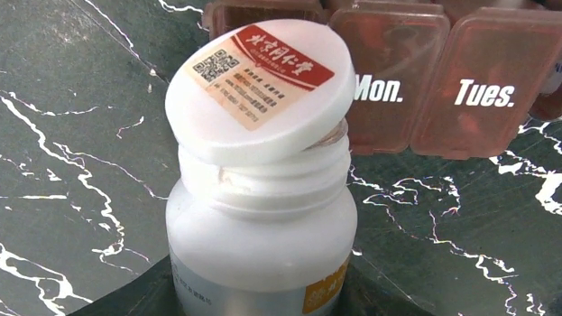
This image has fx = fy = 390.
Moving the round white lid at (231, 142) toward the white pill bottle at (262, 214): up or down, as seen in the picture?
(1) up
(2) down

2

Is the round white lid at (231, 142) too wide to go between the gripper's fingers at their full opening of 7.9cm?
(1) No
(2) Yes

1

